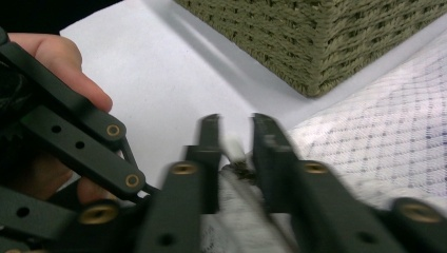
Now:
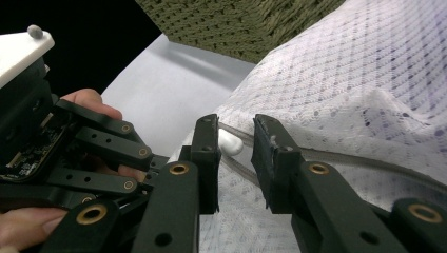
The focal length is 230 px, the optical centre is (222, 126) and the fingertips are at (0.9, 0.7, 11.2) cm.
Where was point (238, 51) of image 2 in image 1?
[265, 55]
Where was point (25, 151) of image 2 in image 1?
out of view
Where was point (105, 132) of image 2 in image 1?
[78, 128]
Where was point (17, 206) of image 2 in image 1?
out of view
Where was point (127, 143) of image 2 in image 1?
[109, 159]
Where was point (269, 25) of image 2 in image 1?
[328, 49]
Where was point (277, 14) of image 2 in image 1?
[341, 38]
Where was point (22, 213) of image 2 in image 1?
out of view
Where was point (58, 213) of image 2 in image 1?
out of view
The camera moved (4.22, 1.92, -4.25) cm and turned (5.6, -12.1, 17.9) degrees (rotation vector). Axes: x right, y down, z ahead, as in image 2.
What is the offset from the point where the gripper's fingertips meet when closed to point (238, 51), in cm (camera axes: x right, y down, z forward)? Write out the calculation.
In image 1: (265, 55)
Lens distortion: small
With the camera's turn undone = (265, 55) rotated by (-5.6, 12.1, -17.9) degrees = (294, 58)
Disparity in x = 294 - 238 = 56 px
Pixels from centre = 294 - 222 = 72 px
Depth = (focal length · move right - pixels from centre · move ahead) / disparity = (230 · 4.22 - 72 · (-4.25)) / 56 = (970.6 - (-306)) / 56 = 1276.6 / 56 = 22.8 cm
Right of the camera = (x - centre x) · depth / focal length = (238 - 222) · 22.8 / 230 = 1.6 cm
Down from the camera = (y - centre y) · depth / focal length = (51 - 126) · 22.8 / 230 = -7.4 cm
Offset = (right, down, depth) - fingertips = (1.6, -7.4, 22.8) - (0.9, 0.7, 11.2) = (0.7, -8.1, 11.6) cm
Is that point where the fingertips would close? no
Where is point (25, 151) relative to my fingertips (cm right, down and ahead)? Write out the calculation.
In image 1: out of view, so can't triangulate
Depth ≈ 12.4 cm
Right of the camera = (x - centre x) · depth / focal length = (25 - 222) · 12.4 / 230 = -10.6 cm
Down from the camera = (y - centre y) · depth / focal length = (151 - 126) · 12.4 / 230 = 1.3 cm
Offset = (right, down, depth) - fingertips = (-10.6, 1.3, 12.4) - (0.9, 0.7, 11.2) = (-11.5, 0.6, 1.2) cm
Is that point where the fingertips would close? no
